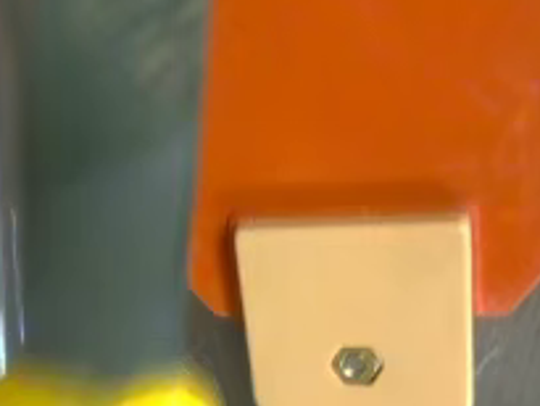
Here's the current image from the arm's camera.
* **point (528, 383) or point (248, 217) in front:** point (248, 217)
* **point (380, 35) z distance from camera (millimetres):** 120
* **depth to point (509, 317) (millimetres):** 157
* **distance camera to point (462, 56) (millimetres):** 122
